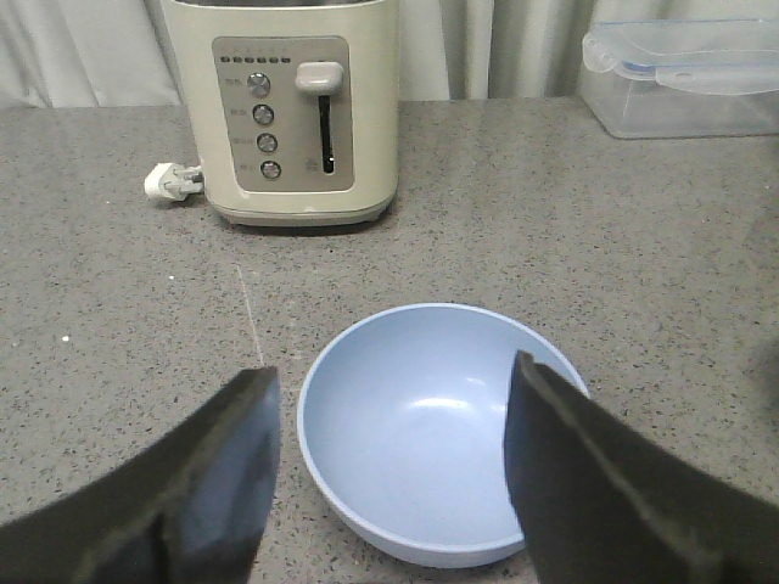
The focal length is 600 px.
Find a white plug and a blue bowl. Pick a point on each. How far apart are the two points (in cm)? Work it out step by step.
White plug: pixel (172, 181), depth ~ 48.2 cm
Blue bowl: pixel (402, 408), depth ~ 32.5 cm
Gap in the image plane ~ 23.2 cm
Depth gap = 48.2 - 32.5 = 15.7 cm
Total distance = sqrt(gap in the image plane**2 + depth gap**2) = sqrt(23.2**2 + 15.7**2) = 28.0 cm
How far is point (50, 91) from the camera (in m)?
0.641
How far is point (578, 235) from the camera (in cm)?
46.6
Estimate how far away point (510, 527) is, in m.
0.280
